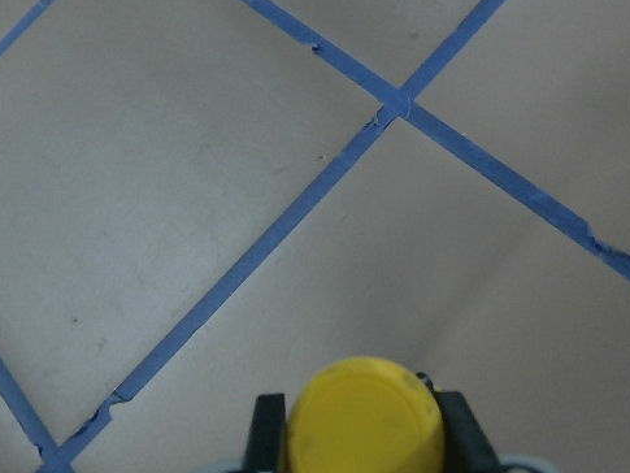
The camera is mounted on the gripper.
Compare the depth of the point at (503, 278) and the point at (124, 127); which is closer to the camera?
the point at (503, 278)

Estimate the camera's range to the point at (350, 295). Measure in millimeters.
275mm

Tell me how far into the scene the point at (465, 94) sits, measured from the camera. Measure in millimeters.
286mm

I want to know how far the point at (350, 295) is from the point at (476, 322). Measure in millimeters.
57mm

Give the depth of the point at (547, 299) relative to the camera. Measure in millimeters.
250mm

What is the distance between the camera and the point at (476, 322), in millimeters?
256mm

the depth at the point at (357, 246), in millimeters?
281mm

